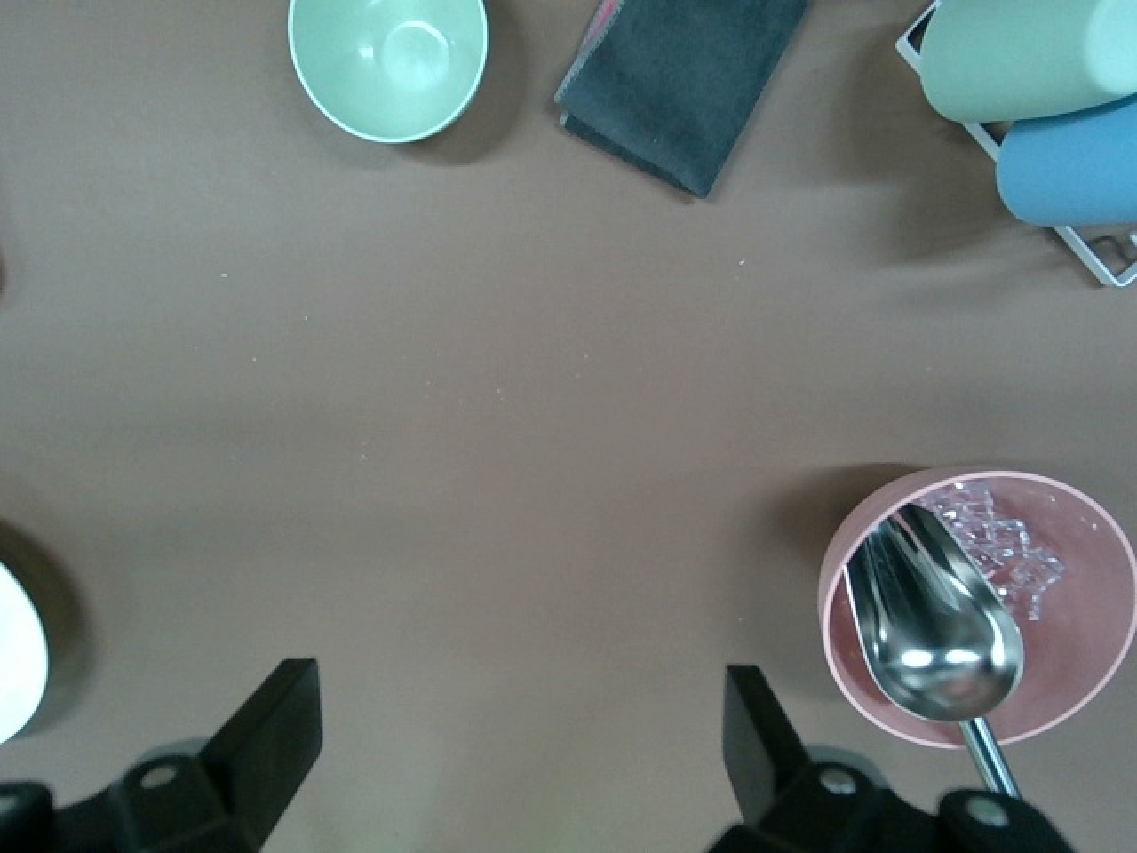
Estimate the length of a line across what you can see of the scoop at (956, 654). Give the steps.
True size ≈ 9.4 cm
Endpoints: (892, 701), (1010, 616)
Size in the image = sqrt((1010 - 892)^2 + (701 - 616)^2) = 145 px
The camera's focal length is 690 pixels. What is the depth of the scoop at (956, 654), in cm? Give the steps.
Distance = focal length * true size / size in the image = 690 * 9.4 / 145 = 44.7 cm
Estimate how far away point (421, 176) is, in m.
0.473
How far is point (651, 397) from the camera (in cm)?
50.4
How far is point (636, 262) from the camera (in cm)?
48.1
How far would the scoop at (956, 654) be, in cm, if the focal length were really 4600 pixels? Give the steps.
Distance = focal length * true size / size in the image = 4600 * 9.4 / 145 = 298.2 cm
